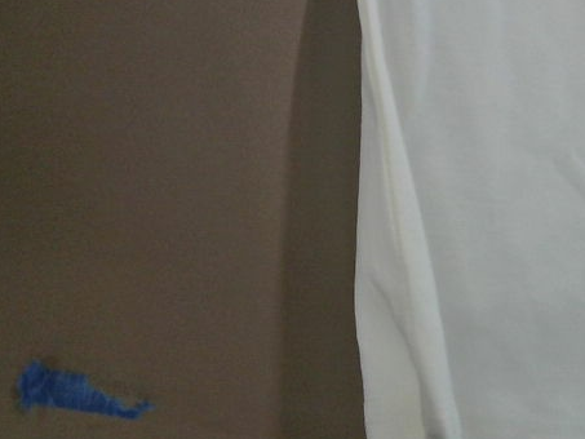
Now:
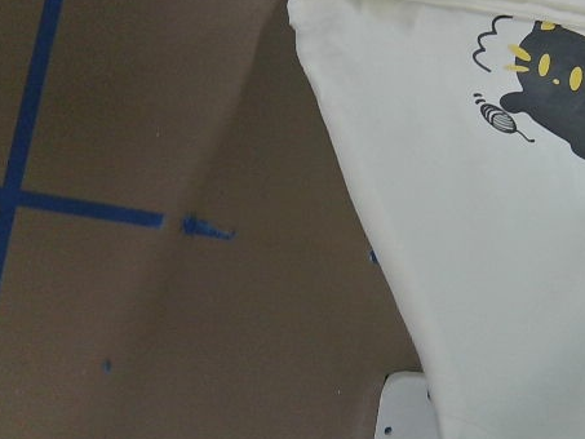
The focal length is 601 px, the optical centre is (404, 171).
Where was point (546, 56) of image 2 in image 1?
out of view
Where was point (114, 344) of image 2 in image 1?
out of view
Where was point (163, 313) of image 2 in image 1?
out of view
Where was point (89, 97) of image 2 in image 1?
out of view
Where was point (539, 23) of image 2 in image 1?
out of view
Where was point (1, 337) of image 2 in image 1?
out of view
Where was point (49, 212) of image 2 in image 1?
out of view
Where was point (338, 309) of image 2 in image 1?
out of view
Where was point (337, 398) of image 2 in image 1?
out of view
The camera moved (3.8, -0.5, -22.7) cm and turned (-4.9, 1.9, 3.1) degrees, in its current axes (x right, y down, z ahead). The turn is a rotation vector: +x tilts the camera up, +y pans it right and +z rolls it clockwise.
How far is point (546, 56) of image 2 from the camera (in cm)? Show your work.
Same point in image 1: out of view, so can't triangulate
Estimated depth ≈ 43.0 cm
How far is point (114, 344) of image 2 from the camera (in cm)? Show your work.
Same point in image 1: out of view, so can't triangulate
Estimated depth ≈ 38.8 cm
